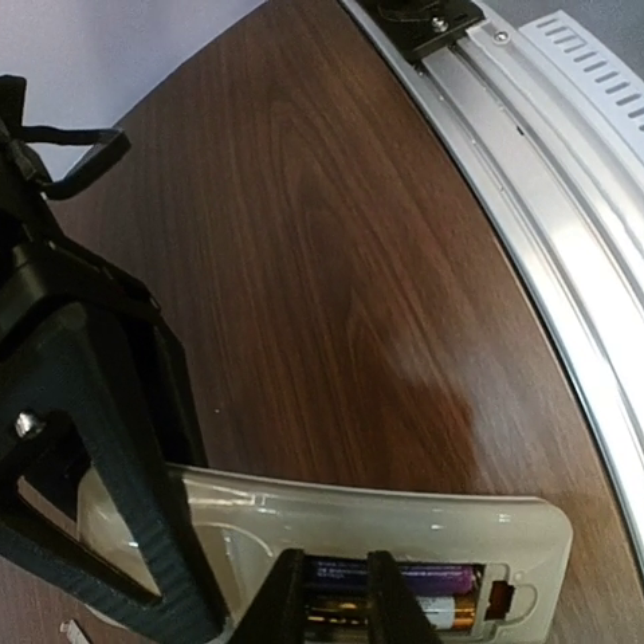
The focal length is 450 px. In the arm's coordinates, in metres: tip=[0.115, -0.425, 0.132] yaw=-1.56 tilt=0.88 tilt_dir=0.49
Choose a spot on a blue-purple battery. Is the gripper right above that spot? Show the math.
Blue-purple battery: at (328, 573)
Where the gripper would land: (336, 569)
Offset right in the image ≈ -0.002 m
Offset up in the image ≈ -0.001 m
Image right, in the arm's axes = (cos(yaw), sin(yaw)) = (cos(-1.56), sin(-1.56)) = (0.011, -1.000)
Image up, in the arm's axes = (-sin(yaw), cos(yaw)) = (1.000, 0.011)
Move = offset right × image right + offset up × image up = -0.002 × (0.011, -1.000) + (-0.001) × (1.000, 0.011) = (-0.001, 0.002) m
Goal = tip + move = (0.115, -0.425) + (-0.001, 0.002) = (0.114, -0.423) m
Length of the move = √((-0.001)² + 0.002²) = 0.002 m
Lined up (within 0.02 m)? 0.002 < 0.02, so yes
